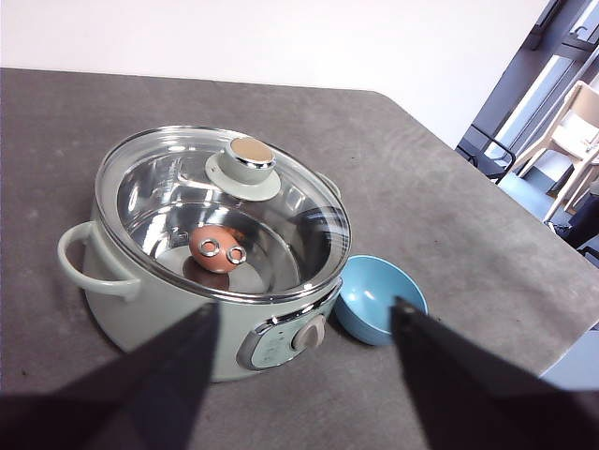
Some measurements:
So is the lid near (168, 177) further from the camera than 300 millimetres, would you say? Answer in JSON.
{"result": true}
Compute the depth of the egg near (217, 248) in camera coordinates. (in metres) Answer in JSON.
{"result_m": 0.43}
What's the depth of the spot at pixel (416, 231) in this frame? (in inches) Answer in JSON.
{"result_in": 29}
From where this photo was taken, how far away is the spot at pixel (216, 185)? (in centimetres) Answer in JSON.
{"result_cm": 37}
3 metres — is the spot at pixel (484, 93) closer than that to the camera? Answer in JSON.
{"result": true}
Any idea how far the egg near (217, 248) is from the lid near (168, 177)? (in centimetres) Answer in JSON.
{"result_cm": 9}
